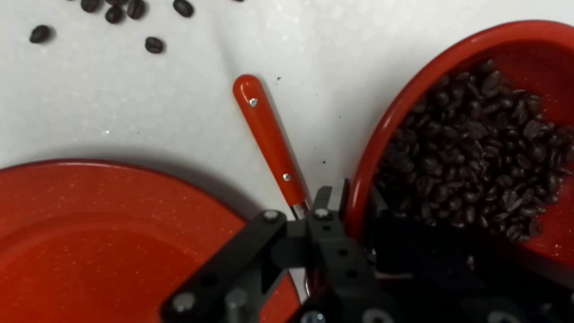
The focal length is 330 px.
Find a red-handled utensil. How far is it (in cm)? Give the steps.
Location: (271, 139)
Edge pixels: (242, 75), (297, 205)
Size in pixels = √((297 − 242)² + (205 − 75)²) = 141 px
Real size ≈ 8.6 cm
Depth = focal length × real size / size in pixels = 330 × 8.6 / 141 = 20.1 cm
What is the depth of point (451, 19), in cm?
20.7
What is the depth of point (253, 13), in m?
0.191
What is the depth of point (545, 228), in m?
0.196
